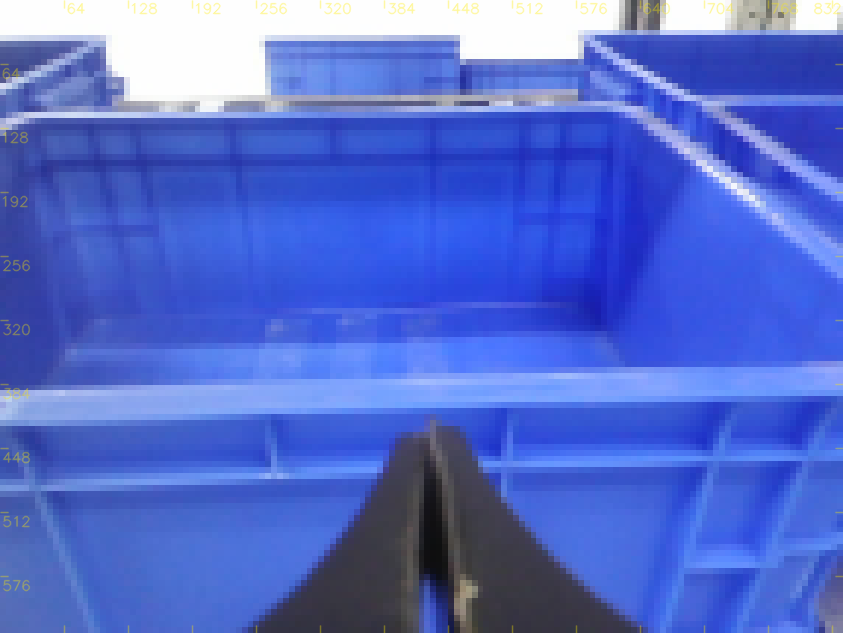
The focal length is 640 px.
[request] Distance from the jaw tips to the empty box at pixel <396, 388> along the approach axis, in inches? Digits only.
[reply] 2.3
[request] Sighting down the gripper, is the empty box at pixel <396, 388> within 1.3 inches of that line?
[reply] yes
